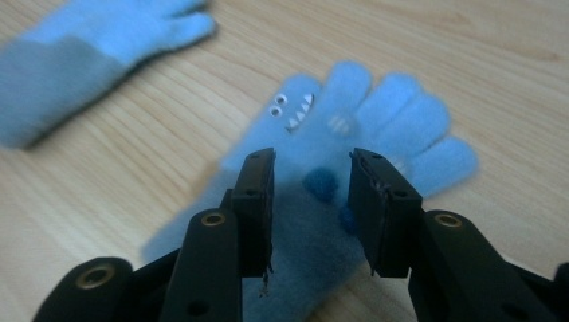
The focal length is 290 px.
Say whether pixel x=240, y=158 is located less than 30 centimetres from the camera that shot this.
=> Yes.
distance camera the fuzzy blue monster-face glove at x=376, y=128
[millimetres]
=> Around 135 millimetres.
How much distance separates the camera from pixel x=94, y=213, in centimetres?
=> Around 12.2 centimetres.
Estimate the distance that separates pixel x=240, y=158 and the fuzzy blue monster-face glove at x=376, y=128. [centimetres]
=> Around 6.4 centimetres.
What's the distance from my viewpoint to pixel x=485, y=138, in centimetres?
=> Around 13.2 centimetres.
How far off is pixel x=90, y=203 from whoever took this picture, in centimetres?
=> Around 12.4 centimetres.
